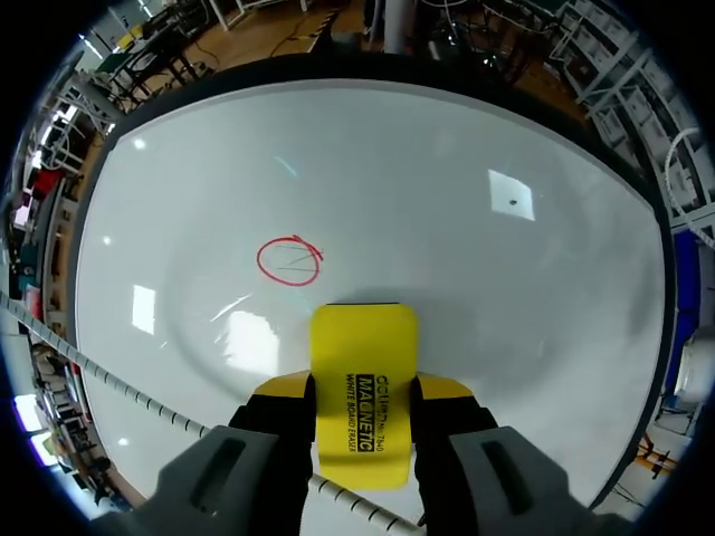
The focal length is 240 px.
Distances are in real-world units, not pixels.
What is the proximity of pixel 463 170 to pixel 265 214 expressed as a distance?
133 millimetres

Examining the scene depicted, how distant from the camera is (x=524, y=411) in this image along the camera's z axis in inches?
4.62

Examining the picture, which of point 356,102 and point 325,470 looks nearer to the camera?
point 325,470

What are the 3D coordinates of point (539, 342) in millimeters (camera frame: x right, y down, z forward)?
(120, 47, 123)

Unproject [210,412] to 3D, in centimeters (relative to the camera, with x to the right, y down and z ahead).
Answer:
(-11.2, 10.2, 12.4)

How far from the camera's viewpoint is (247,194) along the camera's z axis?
139 mm

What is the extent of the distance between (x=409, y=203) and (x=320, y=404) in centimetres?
11.9

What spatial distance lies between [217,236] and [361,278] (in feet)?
0.336

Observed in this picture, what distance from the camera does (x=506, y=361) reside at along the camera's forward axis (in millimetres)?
123

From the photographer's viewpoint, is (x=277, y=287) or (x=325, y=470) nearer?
(x=325, y=470)

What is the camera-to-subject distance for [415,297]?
129mm

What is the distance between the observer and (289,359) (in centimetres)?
12.7

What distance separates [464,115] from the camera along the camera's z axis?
14.2 cm

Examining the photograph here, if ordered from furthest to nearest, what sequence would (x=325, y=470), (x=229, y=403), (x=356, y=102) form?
(x=356, y=102) → (x=229, y=403) → (x=325, y=470)

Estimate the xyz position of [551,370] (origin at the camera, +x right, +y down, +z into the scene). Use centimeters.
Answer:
(13.7, 7.1, 12.0)

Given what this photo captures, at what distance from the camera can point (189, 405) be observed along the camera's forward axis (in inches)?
4.89

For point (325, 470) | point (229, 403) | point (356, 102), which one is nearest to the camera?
point (325, 470)

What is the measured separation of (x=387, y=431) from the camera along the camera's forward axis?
0.090 metres

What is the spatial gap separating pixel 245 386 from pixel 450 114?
0.798 feet

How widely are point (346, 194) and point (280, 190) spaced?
0.043 m

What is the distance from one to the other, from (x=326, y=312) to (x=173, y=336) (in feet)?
0.441

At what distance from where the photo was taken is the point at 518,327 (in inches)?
4.92
